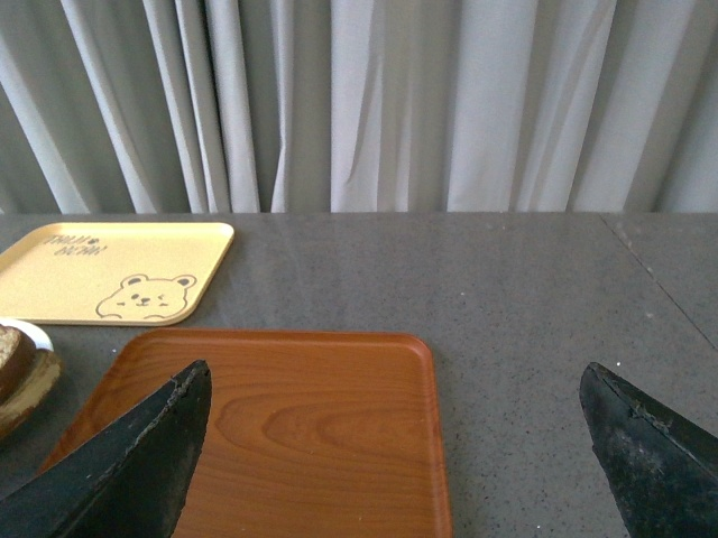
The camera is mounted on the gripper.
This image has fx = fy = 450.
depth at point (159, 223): 26 in
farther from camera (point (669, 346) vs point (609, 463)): Point (669, 346)
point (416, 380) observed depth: 16 in
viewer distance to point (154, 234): 26 in
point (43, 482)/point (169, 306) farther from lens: Point (169, 306)
